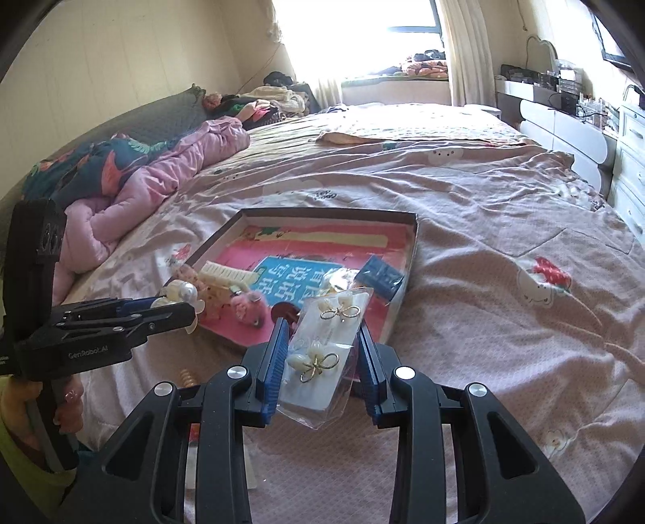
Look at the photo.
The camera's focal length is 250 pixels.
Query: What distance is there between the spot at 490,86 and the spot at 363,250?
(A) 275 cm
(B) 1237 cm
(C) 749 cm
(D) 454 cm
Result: A
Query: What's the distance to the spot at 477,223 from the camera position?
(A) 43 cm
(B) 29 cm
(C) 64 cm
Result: B
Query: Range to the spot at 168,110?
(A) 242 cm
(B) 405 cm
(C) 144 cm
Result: C
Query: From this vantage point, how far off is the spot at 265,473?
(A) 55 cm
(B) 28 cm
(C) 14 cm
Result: C
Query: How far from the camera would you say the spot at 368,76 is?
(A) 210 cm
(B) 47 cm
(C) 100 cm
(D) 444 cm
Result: A
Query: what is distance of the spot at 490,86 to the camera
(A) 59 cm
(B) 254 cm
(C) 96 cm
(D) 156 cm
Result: D
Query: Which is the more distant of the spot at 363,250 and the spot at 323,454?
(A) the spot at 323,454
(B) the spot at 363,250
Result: B
